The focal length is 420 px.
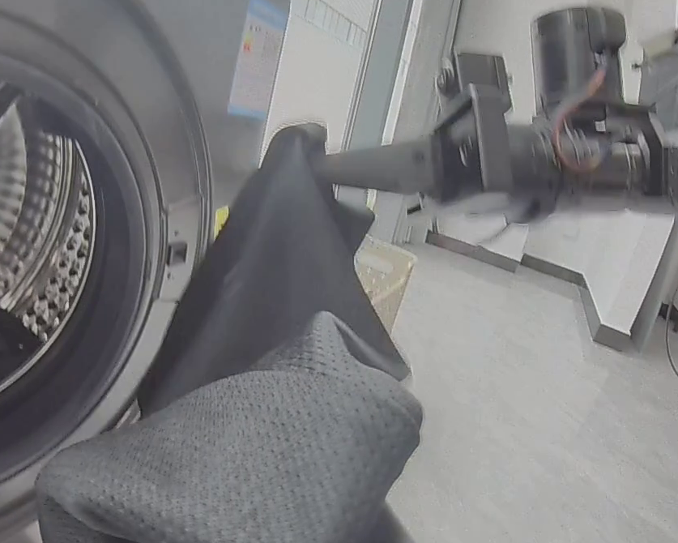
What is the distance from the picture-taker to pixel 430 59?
1.993 m

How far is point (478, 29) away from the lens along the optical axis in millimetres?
2076

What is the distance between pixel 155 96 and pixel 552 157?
0.274 metres

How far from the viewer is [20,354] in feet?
1.161

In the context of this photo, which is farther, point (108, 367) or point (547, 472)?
point (547, 472)

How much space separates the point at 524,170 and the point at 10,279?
65.0 centimetres

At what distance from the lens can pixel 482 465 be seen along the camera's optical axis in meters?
0.882

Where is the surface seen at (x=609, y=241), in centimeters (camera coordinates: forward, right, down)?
(195.1, 137.4, -12.3)

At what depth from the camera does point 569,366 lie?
1423mm

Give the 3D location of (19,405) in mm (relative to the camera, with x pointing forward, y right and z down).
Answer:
(309, -281, 128)

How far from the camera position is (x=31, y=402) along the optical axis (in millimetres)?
314

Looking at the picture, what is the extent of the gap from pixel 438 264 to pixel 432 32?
3.972ft

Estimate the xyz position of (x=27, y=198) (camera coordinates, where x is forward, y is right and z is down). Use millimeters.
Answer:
(492, -434, -94)

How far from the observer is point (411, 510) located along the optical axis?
0.727 m

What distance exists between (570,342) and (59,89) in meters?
1.857

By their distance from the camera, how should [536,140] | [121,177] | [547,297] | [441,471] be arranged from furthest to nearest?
[547,297], [441,471], [121,177], [536,140]

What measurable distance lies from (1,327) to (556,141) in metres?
0.520

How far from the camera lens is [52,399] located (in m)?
0.318

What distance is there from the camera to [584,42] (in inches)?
8.28

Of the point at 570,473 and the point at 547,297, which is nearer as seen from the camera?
the point at 570,473

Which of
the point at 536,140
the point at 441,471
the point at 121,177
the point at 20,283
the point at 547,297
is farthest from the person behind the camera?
the point at 547,297

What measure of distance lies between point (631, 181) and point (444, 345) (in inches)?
47.53
